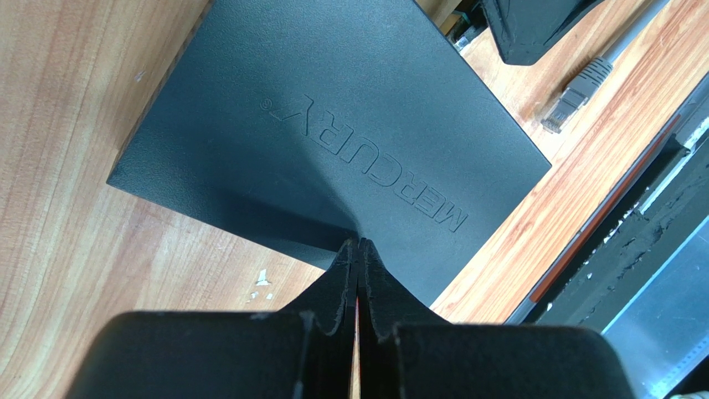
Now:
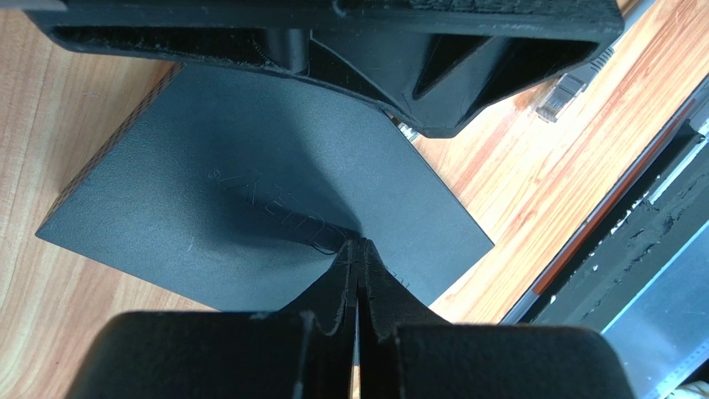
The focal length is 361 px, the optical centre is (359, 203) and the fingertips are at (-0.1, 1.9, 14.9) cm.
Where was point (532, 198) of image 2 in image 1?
[529, 210]
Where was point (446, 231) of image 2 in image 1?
[444, 236]
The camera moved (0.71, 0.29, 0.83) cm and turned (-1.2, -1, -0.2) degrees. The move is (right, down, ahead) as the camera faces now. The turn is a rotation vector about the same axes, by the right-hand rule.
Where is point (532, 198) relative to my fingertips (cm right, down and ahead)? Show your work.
Match in image 1: (529, 210)
Lens distortion: small
Without the rotation = (529, 210) rotated by (1.2, 1, 0.2) degrees = (537, 203)
Disparity in x = 537 - 532 = 5 px, too small to triangulate
Depth by eye ≈ 22.0 cm
Right of the camera = (x - centre x) · depth / focal length = (532 - 359) · 22.0 / 361 = 10.5 cm
Down from the camera = (y - centre y) · depth / focal length = (198 - 203) · 22.0 / 361 = -0.3 cm
Offset = (right, down, depth) - fingertips = (10.5, -0.3, 22.0) - (-0.1, 1.9, 14.9) = (10.6, -2.2, 7.1) cm
Between the fingers? no
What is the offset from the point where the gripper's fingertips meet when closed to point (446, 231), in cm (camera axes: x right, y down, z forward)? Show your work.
Match in image 1: (444, 236)
Lens distortion: small
Without the rotation = (444, 236) rotated by (1.2, 1, 0.2) degrees = (450, 229)
Disparity in x = 450 - 446 = 4 px, too small to triangulate
Depth by eye ≈ 16.8 cm
Right of the camera = (x - centre x) · depth / focal length = (446 - 359) · 16.8 / 361 = 4.0 cm
Down from the camera = (y - centre y) · depth / focal length = (231 - 203) · 16.8 / 361 = 1.3 cm
Offset = (right, down, depth) - fingertips = (4.0, 1.3, 16.8) - (-0.1, 1.9, 14.9) = (4.1, -0.6, 1.9) cm
Between the fingers? no
